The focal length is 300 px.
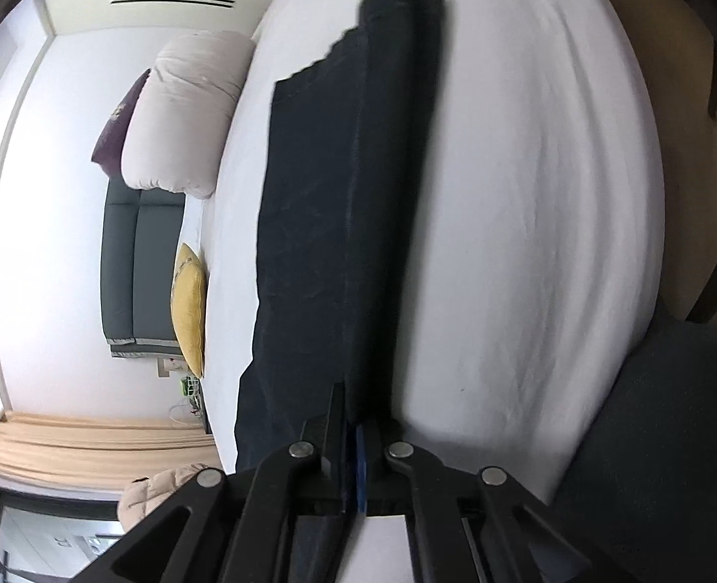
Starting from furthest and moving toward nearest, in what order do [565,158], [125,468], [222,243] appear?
1. [125,468]
2. [222,243]
3. [565,158]

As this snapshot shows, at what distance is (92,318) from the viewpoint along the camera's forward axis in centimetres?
153.5

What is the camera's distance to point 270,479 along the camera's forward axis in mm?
63

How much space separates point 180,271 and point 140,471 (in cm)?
135.5

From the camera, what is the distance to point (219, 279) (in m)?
0.703

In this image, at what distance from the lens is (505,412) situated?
3.67 inches

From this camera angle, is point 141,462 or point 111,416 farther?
point 111,416

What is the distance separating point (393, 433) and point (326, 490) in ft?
0.103

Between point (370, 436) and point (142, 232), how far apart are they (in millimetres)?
2126

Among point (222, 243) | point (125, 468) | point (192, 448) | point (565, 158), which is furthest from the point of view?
point (192, 448)

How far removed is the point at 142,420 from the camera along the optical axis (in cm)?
176.3

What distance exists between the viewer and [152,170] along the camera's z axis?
75.2 cm

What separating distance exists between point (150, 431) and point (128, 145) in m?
1.920

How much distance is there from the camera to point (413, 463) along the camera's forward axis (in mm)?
71

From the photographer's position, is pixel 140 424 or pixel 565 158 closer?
pixel 565 158

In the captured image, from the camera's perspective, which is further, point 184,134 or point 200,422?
point 200,422

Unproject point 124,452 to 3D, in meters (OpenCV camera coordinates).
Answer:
(-1.548, 1.034, 1.340)

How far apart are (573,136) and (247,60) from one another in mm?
1162

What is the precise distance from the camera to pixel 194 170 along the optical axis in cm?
81.8

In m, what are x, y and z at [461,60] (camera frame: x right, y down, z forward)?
(0.052, -0.118, 0.114)

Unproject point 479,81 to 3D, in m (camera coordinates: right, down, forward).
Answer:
(0.057, -0.099, 0.108)

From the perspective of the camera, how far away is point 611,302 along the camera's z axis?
0.072 m
